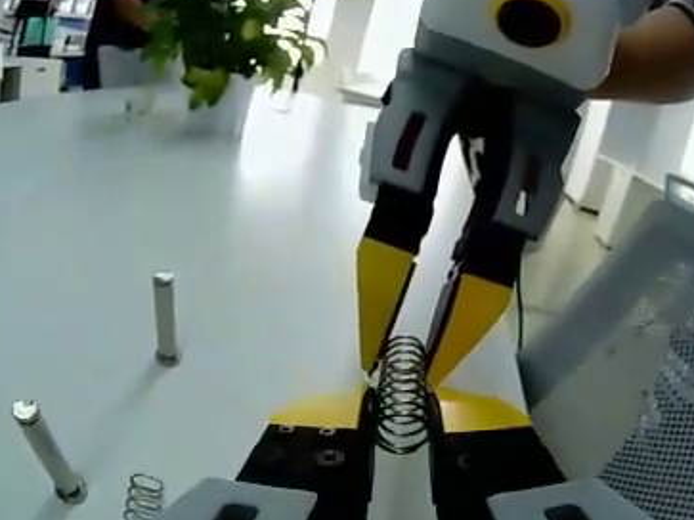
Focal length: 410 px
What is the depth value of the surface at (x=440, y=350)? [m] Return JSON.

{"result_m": 0.136}

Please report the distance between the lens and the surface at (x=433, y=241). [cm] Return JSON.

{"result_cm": 47.9}

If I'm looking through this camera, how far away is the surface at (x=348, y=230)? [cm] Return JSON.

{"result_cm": 45.9}

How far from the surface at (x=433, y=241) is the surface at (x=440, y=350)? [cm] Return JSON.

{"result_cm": 35.5}

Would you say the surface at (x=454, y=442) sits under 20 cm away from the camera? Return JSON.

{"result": true}

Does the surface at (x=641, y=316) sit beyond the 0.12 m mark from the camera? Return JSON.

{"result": true}

